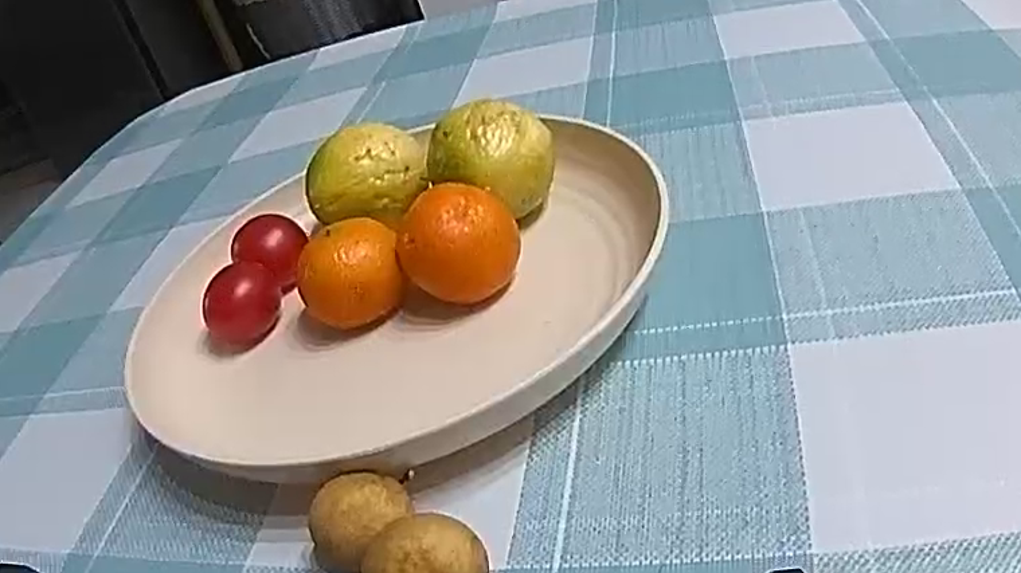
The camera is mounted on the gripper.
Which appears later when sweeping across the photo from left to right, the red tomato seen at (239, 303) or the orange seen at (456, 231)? the orange
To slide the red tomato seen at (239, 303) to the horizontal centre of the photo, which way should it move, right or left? right
